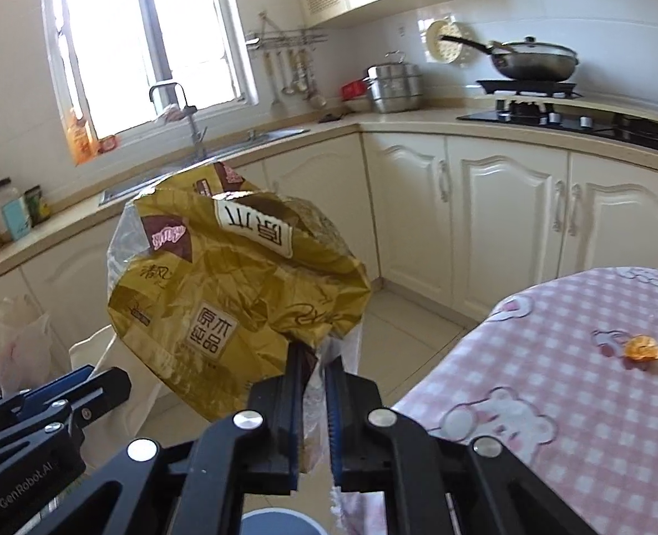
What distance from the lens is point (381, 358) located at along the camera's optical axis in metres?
1.22

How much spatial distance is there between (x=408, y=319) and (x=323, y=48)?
58.16 inches

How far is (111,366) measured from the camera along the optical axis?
0.14m

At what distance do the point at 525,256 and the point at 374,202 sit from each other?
66.3cm

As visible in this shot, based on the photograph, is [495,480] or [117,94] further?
[117,94]

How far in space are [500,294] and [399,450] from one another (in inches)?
44.47

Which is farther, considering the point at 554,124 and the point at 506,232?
the point at 506,232

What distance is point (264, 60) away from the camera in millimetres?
1471

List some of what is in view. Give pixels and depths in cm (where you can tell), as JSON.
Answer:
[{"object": "white plastic bag", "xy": [12, 333]}, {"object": "orange candy wrapper", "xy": [643, 348]}, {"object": "sink", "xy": [165, 170]}, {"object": "crumpled gold plastic wrapper", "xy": [233, 294], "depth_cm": 13.8}, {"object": "pink checked tablecloth", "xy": [583, 423], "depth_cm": 17.9}, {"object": "wok", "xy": [533, 60], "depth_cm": 76.4}]

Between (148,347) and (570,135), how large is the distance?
912 millimetres

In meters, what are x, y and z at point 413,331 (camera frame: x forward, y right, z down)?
(1.314, 0.337, 0.253)

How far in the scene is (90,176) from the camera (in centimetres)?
117.5

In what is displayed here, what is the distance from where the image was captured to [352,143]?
1.24 metres

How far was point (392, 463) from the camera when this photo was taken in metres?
0.07

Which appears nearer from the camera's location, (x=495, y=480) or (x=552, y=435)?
(x=495, y=480)

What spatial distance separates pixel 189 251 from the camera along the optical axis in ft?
0.48

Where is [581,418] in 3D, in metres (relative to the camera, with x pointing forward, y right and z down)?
(0.183, 0.189, 0.110)

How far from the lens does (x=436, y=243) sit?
1.20m
